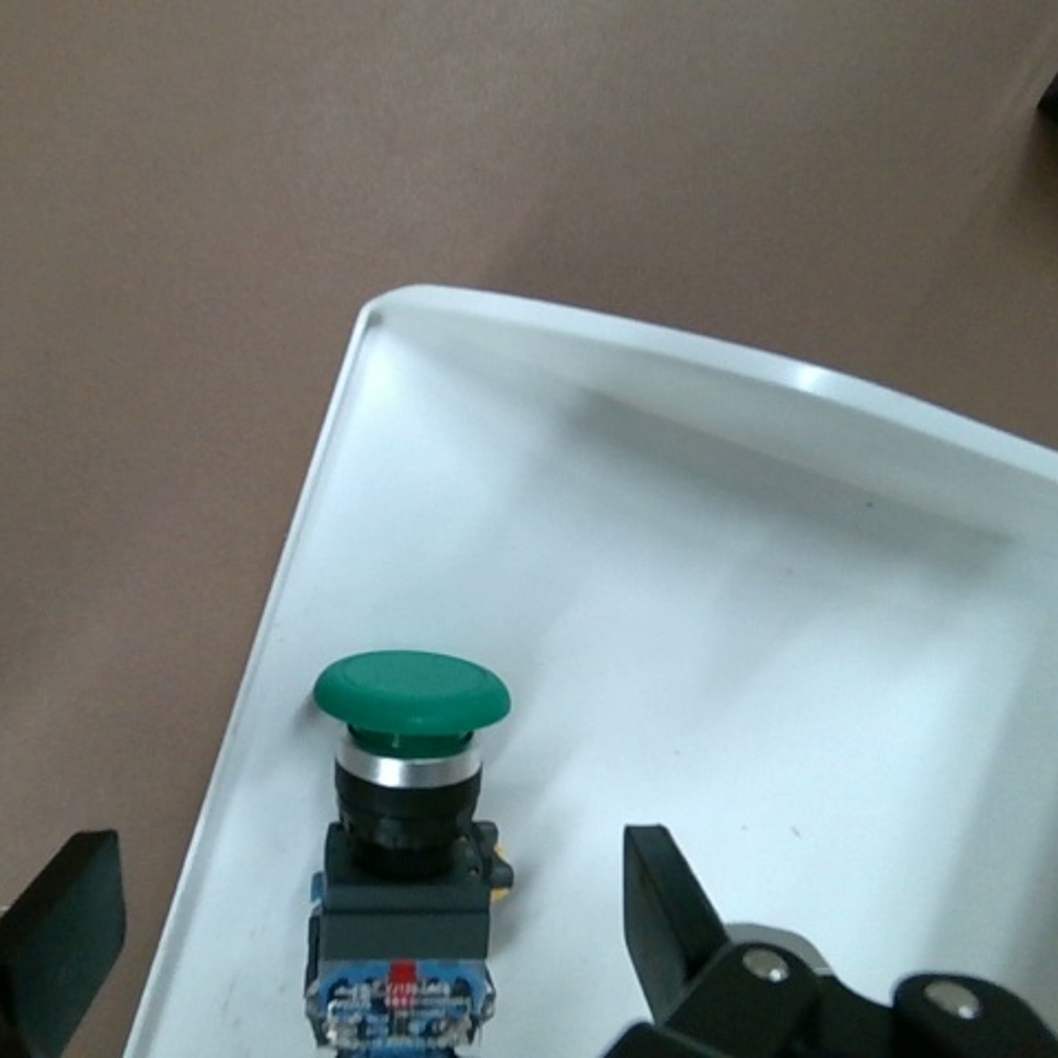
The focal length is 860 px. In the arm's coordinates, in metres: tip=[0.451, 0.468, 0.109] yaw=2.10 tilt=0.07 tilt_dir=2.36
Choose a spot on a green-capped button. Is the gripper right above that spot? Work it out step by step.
Green-capped button: pixel (411, 704)
Where the gripper would land: (371, 796)
Gap right in the picture ≈ 0.009 m
Gap up in the picture ≈ 0.021 m
Picture right, in the arm's axes = (cos(yaw), sin(yaw)) = (cos(2.10), sin(2.10)) = (-0.505, 0.863)
Picture up, in the arm's axes = (-sin(yaw), cos(yaw)) = (-0.863, -0.505)
Move = gap right × picture right + gap up × picture up = 0.009 × (-0.505, 0.863) + 0.021 × (-0.863, -0.505) = (-0.023, -0.003) m
New position = tip + move = (0.451, 0.468) + (-0.023, -0.003) = (0.428, 0.465) m
Length of the move = √((-0.023)² + (-0.003)²) = 0.023 m
Lined up (within 0.02 m)? 0.023 ≥ 0.02, so no
